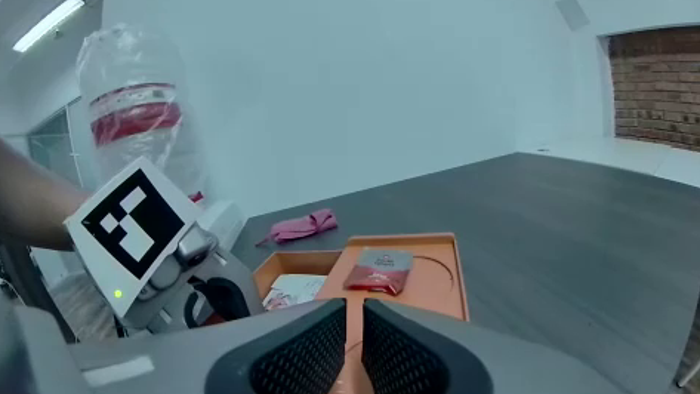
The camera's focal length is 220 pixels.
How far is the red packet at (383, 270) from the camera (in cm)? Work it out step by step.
Real span: about 5.7 cm
Edges: (353, 267), (408, 274)
Apparent span = sqrt((408 - 353)^2 + (274 - 267)^2) = 55 px
Distance from the camera = focal length * real span / apparent span = 220 * 5.7 / 55 = 22.8 cm
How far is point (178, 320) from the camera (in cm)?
12.6
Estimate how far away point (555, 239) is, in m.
0.291
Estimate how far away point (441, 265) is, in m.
0.210
